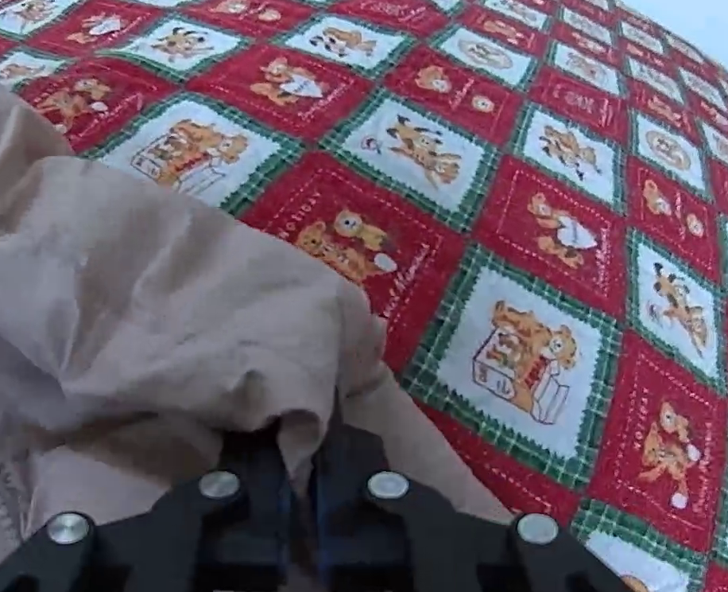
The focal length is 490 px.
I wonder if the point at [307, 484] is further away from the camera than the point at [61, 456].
No.

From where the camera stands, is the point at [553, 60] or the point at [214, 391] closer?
Pretty sure it's the point at [214, 391].

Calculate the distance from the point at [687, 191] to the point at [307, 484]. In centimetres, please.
Close to 39.9 centimetres.

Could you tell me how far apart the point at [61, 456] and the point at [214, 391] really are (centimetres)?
Roughly 7.0 centimetres.

